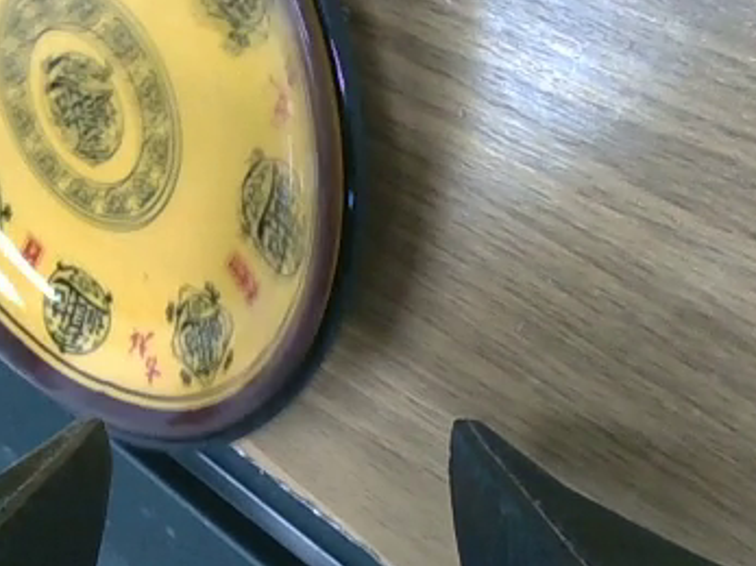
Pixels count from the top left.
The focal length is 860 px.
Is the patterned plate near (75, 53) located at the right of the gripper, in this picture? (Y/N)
N
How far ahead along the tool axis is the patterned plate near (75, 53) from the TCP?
3.2 inches
